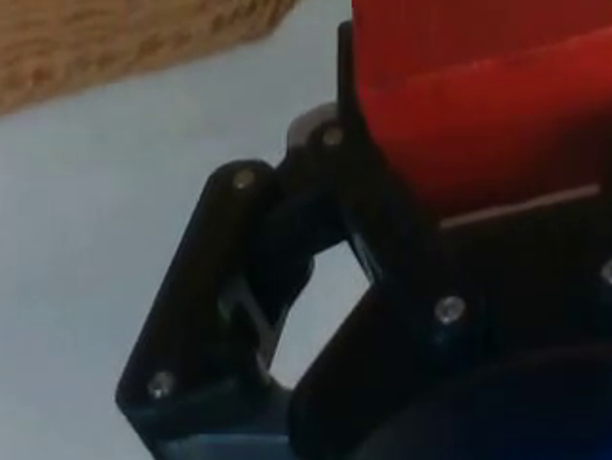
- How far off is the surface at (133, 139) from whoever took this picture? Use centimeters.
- About 45 cm.
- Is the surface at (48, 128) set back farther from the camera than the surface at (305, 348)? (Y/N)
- N.
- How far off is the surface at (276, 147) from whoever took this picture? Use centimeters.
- About 45 cm.
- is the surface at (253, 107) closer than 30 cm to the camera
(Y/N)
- N.
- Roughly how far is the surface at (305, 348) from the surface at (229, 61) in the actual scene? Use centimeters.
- About 16 cm.
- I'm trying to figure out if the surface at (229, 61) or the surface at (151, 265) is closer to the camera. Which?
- The surface at (229, 61).
